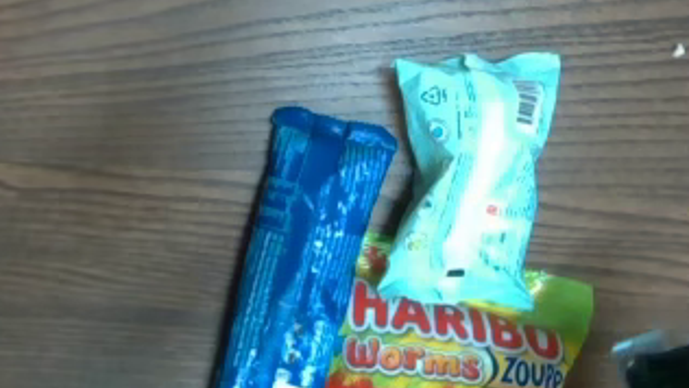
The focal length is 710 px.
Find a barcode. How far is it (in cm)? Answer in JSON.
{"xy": [533, 92], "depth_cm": 33.9}
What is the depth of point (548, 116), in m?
0.347
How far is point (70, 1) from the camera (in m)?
0.352
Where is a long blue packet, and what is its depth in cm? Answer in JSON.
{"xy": [328, 162], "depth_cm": 34.2}
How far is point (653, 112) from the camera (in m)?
0.371
